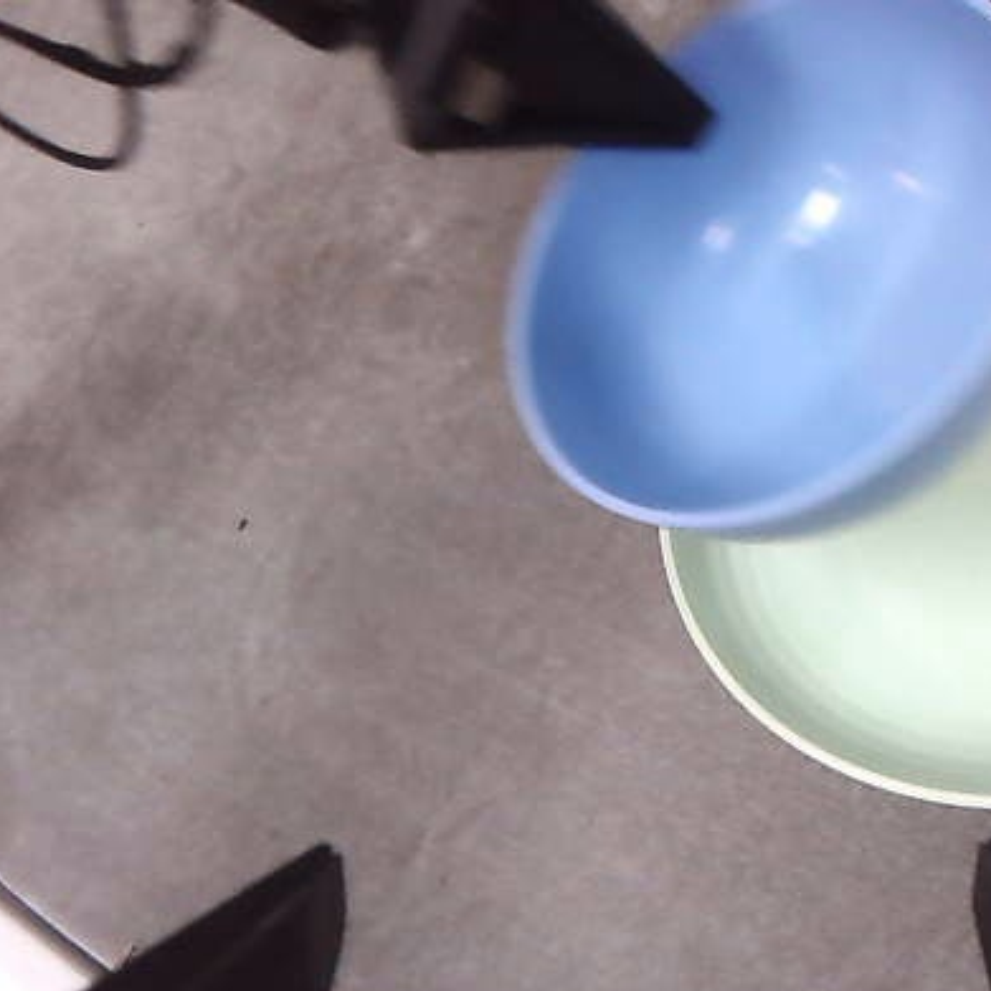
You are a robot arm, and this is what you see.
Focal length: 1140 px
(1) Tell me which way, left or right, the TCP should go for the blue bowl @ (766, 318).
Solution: right
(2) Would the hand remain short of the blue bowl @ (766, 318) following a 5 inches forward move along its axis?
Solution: yes
